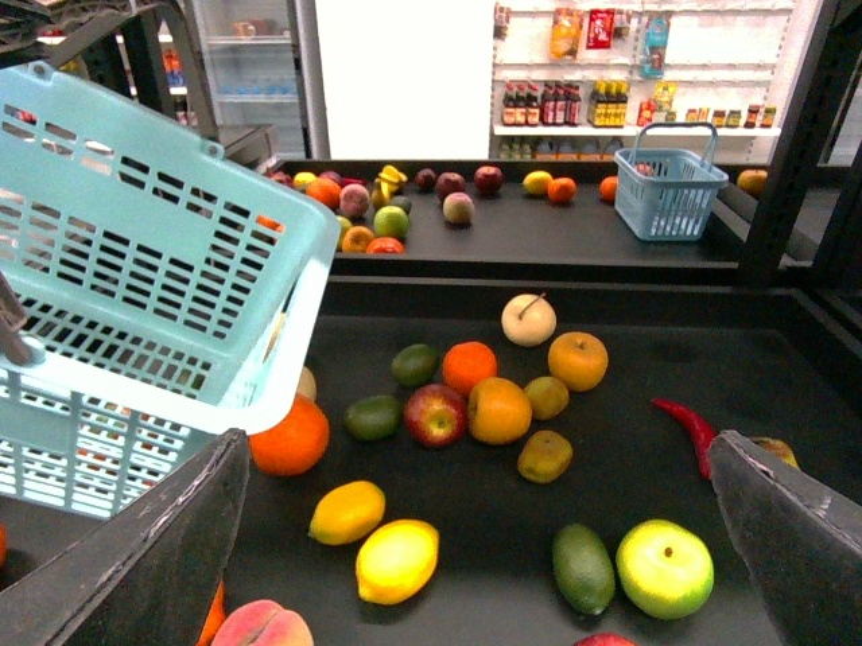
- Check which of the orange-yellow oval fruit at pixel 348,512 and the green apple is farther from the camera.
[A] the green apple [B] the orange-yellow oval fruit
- B
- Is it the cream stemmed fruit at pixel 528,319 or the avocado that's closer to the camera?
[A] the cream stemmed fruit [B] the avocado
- B
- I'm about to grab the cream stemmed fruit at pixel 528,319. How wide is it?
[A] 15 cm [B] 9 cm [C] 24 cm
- B
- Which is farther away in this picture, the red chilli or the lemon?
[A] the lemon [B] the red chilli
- B
